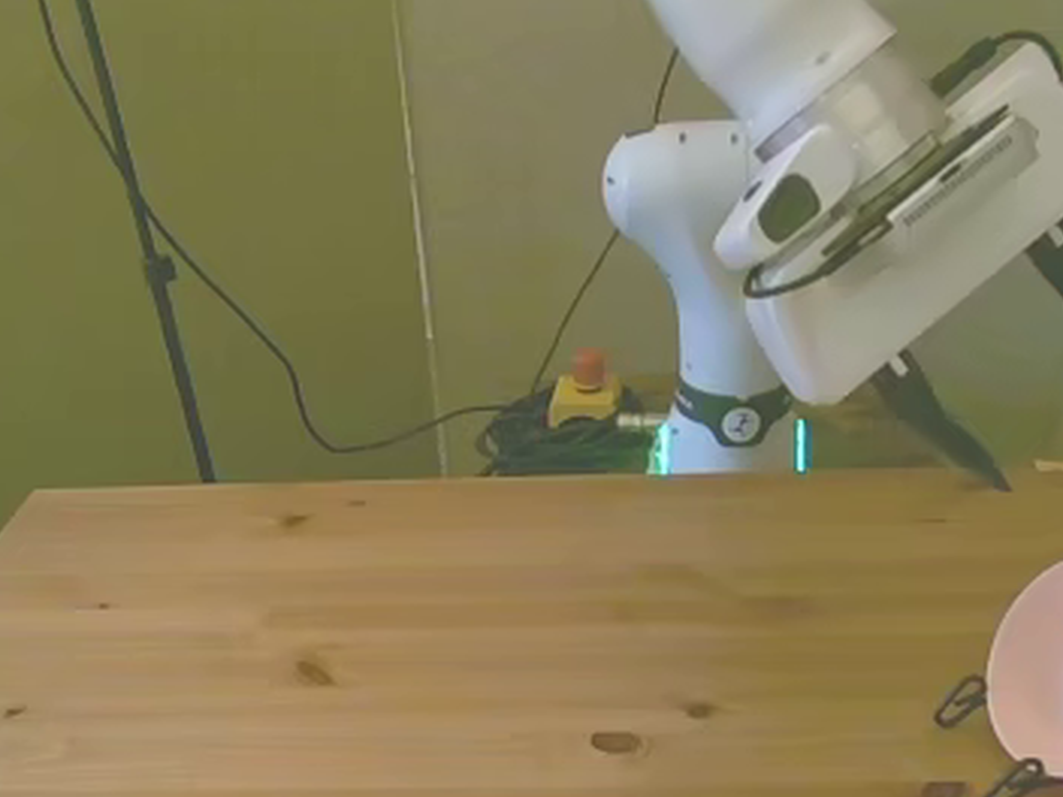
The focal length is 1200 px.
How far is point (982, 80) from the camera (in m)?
0.60
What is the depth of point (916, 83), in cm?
56.9
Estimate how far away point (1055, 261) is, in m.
0.61
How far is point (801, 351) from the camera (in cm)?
60.4
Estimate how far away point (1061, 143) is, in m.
0.60
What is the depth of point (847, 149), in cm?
56.8
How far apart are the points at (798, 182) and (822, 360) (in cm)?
8.9
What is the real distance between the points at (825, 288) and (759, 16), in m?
0.13
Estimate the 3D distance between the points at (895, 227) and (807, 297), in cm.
5.5
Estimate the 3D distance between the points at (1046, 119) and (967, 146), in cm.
4.1
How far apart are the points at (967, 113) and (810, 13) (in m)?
0.10
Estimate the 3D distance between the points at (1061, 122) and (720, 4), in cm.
18.3
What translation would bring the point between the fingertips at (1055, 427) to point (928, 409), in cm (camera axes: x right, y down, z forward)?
-7.4, -0.7, -1.9
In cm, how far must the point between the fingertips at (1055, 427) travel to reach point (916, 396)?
8.4
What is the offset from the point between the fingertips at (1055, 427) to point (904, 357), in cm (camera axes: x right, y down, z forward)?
-8.8, -3.3, -2.5
